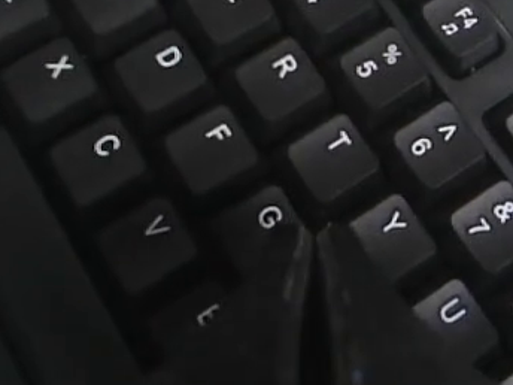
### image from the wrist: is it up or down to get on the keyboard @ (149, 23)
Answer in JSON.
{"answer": "up"}

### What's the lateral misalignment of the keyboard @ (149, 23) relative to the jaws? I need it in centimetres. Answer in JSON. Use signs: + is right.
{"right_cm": -3.2}

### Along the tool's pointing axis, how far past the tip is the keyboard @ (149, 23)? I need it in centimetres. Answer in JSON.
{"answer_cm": 4.6}

